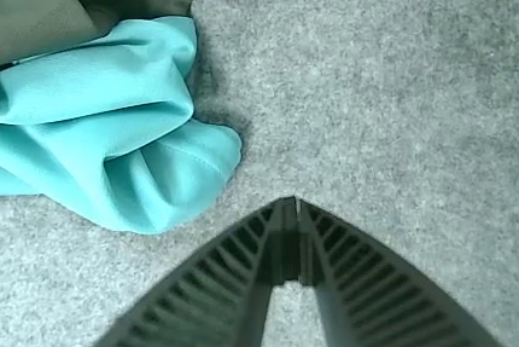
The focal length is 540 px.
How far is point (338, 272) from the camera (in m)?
0.103
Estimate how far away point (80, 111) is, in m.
0.234
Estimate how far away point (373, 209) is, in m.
0.271
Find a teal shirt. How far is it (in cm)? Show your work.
Pixel: (92, 133)
Edge pixels: (60, 54), (110, 229)
Span in pixels = sqrt((110 - 60)^2 + (229 - 54)^2) = 182 px
Real span: about 7.8 cm
Depth = focal length * real span / span in pixels = 540 * 7.8 / 182 = 23.1 cm
